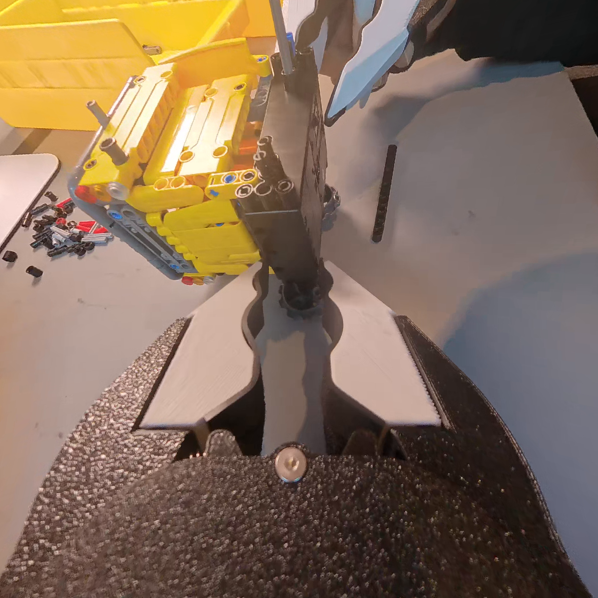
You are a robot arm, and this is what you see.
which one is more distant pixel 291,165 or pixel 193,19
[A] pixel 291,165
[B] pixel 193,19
[B]
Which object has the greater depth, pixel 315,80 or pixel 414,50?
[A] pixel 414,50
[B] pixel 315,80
[A]
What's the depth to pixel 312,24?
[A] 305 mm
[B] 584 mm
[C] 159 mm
[C]
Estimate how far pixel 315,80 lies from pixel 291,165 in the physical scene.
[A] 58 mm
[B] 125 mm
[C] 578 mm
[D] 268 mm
[A]
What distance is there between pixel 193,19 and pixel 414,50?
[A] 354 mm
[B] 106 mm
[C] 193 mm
[A]
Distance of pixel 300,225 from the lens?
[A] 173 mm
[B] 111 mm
[B]
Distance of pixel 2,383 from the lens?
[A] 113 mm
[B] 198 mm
[B]
